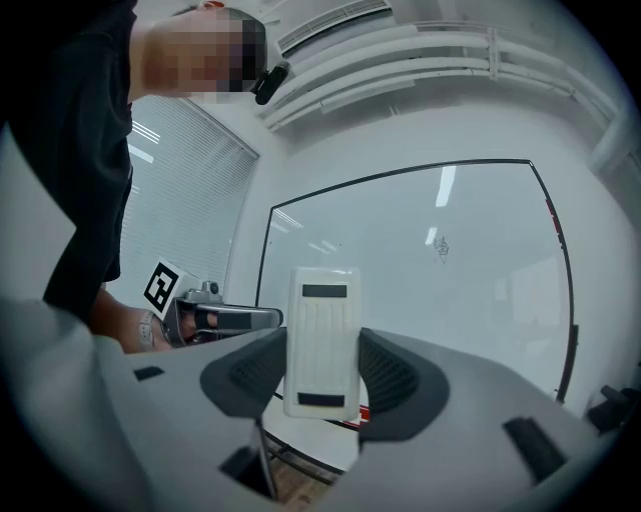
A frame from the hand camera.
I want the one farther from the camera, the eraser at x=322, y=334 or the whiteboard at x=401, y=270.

The whiteboard

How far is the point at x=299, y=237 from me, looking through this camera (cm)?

63.0 centimetres

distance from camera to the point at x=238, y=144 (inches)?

37.0 inches

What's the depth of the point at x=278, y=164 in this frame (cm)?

129.4 centimetres

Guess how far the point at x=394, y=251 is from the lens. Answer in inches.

16.8 inches

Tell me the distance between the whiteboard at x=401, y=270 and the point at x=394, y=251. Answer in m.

0.061 metres

